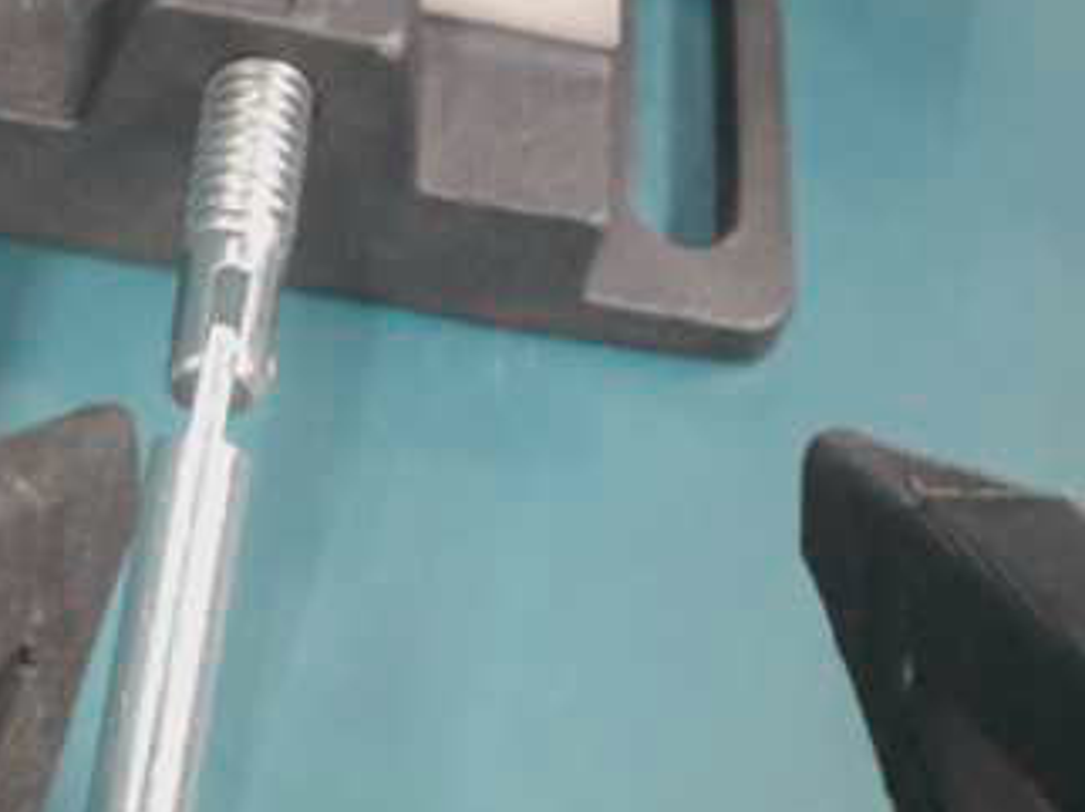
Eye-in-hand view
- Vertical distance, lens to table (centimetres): 24.6
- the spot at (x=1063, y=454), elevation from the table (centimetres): 0.0
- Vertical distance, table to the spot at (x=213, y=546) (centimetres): 4.2
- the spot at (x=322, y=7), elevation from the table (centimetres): 5.2
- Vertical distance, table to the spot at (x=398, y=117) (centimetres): 4.0
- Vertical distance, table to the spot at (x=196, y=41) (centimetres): 4.7
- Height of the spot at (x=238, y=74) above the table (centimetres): 4.4
